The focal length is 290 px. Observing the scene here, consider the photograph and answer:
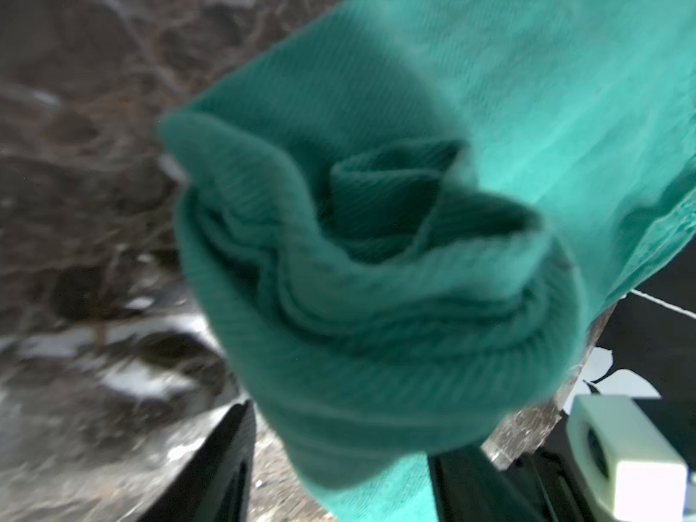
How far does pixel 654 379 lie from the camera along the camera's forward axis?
1.622ft

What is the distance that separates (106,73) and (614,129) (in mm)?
185

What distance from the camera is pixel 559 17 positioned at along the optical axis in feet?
0.303

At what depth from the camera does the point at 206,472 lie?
0.072m

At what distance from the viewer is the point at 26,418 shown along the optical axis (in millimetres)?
70

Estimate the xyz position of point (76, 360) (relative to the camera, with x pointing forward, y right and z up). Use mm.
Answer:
(72, -67, -23)

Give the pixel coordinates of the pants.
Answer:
[364,281]

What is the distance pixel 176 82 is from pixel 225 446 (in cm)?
8.7

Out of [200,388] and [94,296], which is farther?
[200,388]

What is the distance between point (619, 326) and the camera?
1.717 feet

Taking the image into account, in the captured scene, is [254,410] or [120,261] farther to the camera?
[254,410]

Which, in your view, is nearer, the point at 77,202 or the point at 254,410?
the point at 77,202

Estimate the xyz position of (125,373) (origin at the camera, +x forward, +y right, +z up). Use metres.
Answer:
(0.079, -0.060, -0.028)

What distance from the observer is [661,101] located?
0.144 m

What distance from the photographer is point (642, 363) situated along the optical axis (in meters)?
0.505

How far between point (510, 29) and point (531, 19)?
1.0 centimetres

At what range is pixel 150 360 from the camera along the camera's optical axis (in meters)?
0.082
